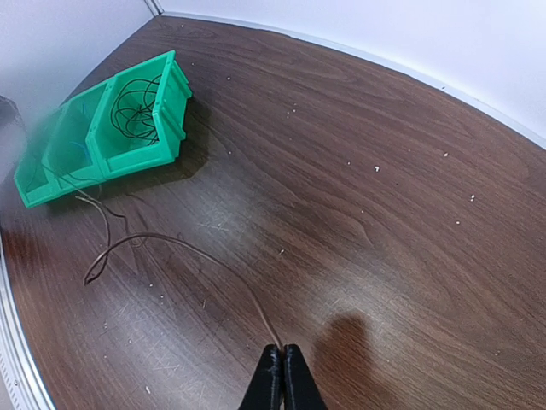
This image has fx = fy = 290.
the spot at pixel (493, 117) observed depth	29.5 centimeters
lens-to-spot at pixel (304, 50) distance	42.2 centimeters
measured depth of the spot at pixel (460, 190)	26.9 centimeters
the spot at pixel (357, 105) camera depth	34.9 centimeters
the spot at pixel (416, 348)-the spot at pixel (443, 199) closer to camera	the spot at pixel (416, 348)
